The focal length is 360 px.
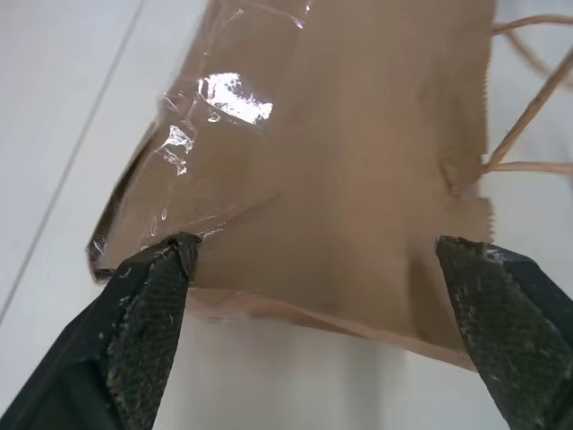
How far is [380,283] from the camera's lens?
0.101m

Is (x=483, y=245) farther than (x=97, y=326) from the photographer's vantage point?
Yes

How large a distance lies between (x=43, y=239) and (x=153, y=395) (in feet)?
0.591

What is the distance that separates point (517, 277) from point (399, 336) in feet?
0.131

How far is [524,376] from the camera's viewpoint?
6.6 cm

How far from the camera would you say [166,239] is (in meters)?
0.095

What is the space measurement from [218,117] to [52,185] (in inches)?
6.39

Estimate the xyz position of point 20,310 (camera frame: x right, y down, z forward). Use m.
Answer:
(-0.145, 0.051, 0.191)

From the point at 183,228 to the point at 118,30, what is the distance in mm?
247

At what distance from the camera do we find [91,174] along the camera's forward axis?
0.222 m

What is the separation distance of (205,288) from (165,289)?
1.9 centimetres

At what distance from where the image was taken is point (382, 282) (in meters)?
0.101

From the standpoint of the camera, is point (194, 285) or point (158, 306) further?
point (194, 285)

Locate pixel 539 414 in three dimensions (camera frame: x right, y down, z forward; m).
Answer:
(0.046, 0.035, 0.062)

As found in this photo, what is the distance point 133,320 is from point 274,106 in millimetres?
83

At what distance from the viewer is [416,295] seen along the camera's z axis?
102mm

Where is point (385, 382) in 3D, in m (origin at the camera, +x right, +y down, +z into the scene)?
(0.046, 0.074, 0.158)

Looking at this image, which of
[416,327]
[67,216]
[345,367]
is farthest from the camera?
[67,216]

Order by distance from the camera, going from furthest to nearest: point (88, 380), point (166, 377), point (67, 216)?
1. point (67, 216)
2. point (166, 377)
3. point (88, 380)

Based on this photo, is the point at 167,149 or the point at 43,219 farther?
the point at 43,219

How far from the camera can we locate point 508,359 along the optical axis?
0.231ft

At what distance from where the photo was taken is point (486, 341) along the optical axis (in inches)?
3.05

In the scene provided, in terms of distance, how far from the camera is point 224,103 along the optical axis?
121mm
